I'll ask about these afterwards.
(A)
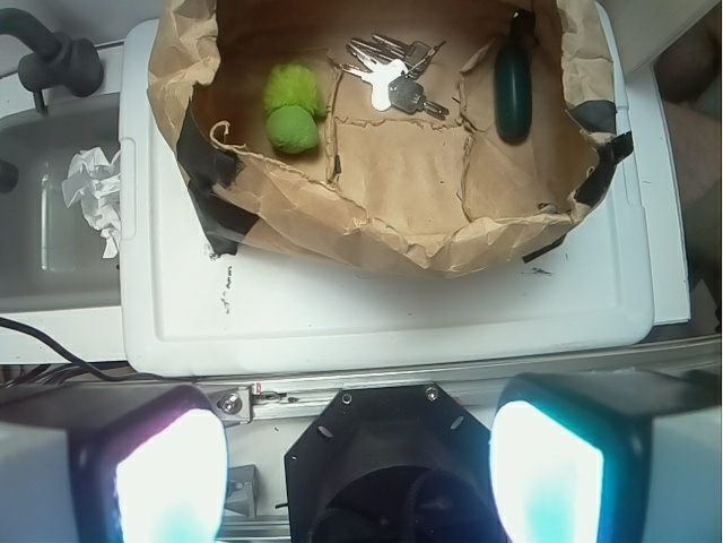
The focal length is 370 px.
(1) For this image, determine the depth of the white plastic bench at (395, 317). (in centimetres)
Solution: 28.5
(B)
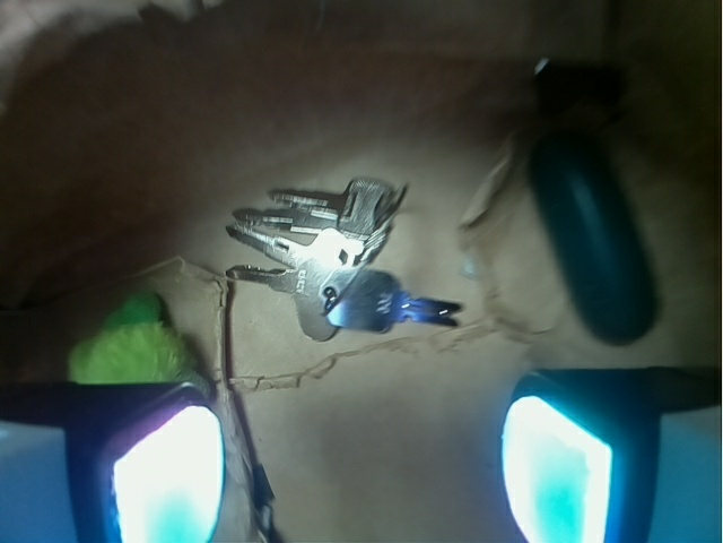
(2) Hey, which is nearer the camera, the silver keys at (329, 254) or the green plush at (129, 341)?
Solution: green plush
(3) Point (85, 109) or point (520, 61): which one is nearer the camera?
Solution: point (85, 109)
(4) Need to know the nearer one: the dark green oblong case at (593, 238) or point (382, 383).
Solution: dark green oblong case at (593, 238)
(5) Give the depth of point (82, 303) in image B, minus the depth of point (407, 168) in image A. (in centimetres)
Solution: -13.0
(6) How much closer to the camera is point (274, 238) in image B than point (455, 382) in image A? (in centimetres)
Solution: 12.9
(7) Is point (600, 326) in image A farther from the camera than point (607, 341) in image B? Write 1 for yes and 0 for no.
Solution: 1
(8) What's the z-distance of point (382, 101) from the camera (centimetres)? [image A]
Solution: 29.3
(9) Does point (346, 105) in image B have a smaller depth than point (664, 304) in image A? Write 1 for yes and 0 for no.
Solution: 1
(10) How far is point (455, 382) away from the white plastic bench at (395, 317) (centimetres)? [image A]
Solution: 6.7
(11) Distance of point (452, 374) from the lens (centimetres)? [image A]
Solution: 28.2
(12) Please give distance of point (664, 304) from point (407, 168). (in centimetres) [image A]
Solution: 23.4
